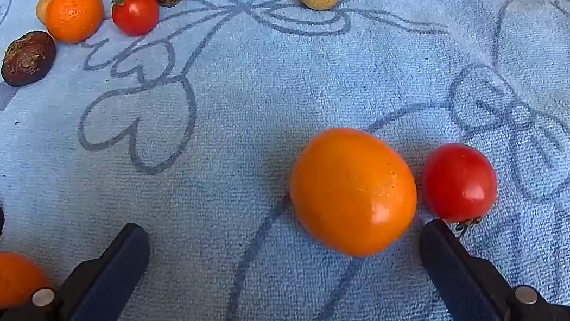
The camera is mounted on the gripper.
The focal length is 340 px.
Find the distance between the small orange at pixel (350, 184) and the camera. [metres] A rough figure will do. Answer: It's about 0.09 metres away.
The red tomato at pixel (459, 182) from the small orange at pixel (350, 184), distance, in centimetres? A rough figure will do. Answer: roughly 4 centimetres
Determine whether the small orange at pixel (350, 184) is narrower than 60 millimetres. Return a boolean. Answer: True
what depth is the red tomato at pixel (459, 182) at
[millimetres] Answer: About 98 millimetres from the camera.
